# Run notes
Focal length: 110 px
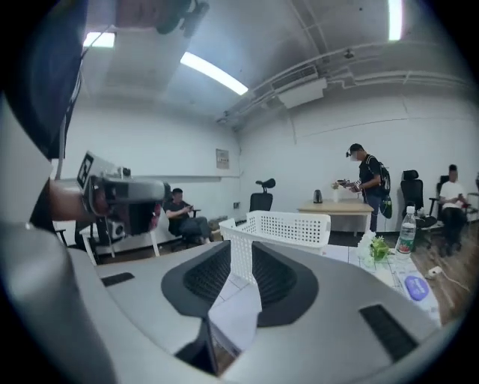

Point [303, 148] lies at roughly 2.33 metres from the camera.
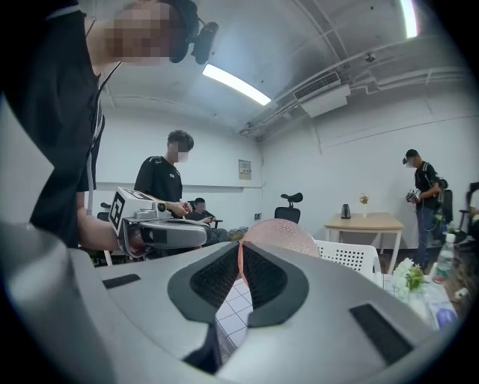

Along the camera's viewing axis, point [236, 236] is 2.70 metres out.
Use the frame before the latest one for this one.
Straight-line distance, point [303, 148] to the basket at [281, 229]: 2.45 metres.
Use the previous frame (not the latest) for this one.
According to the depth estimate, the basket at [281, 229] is 0.51 metres from the camera.
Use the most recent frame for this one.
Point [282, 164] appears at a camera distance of 3.07 metres.
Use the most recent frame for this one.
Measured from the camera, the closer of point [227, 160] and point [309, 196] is point [309, 196].
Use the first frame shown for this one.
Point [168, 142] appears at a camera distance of 2.17 metres.
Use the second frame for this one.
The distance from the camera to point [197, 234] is 0.13 metres.
